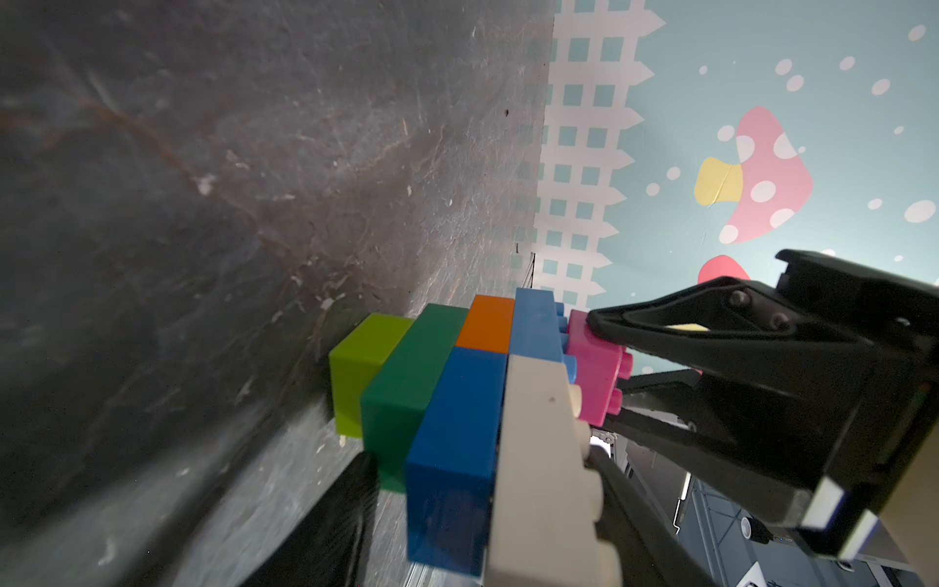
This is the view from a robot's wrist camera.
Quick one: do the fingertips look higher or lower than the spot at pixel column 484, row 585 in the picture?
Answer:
The fingertips are higher in the picture.
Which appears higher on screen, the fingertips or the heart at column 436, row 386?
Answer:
The heart at column 436, row 386 is higher in the photo.
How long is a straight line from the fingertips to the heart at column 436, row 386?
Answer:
The Euclidean distance from the gripper fingertips to the heart at column 436, row 386 is 0.026 m.
